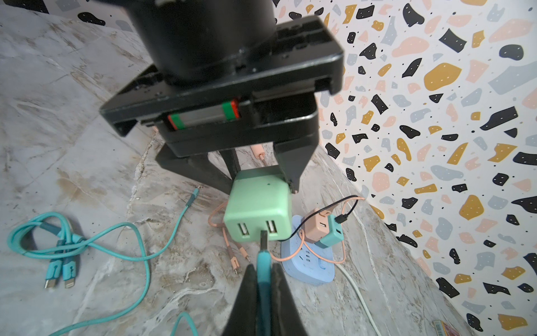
Suppose someone insists the light green charger at (258, 210) is not closer to the camera than the teal charger at (332, 238). Are they right or wrong?
wrong
If depth keying removed only the more distant of the light green charger at (258, 210) and the blue power strip, would the blue power strip disappear from the picture?
yes
